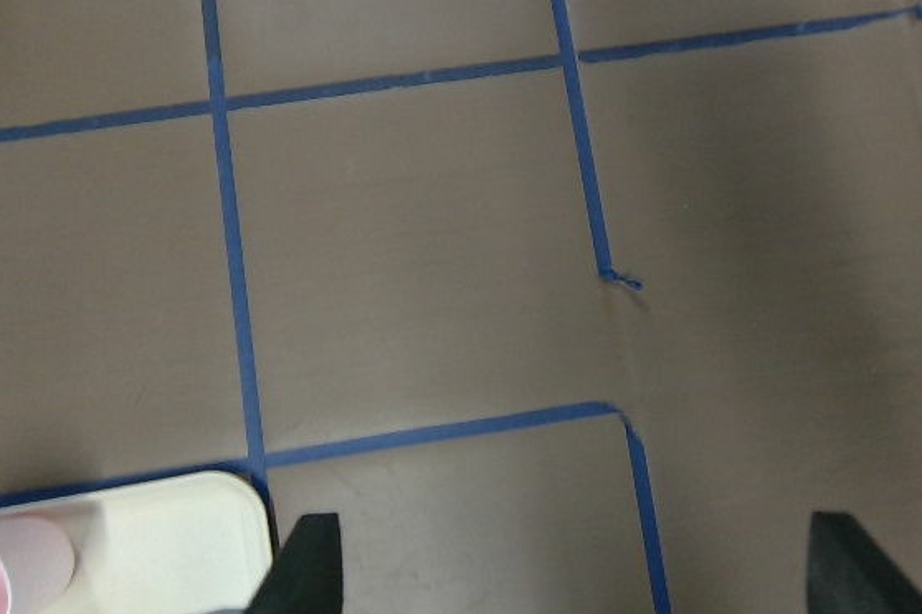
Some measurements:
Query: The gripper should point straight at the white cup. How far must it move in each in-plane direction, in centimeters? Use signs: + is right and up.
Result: (-28.9, -14.1)
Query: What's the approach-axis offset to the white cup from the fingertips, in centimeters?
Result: 25.0
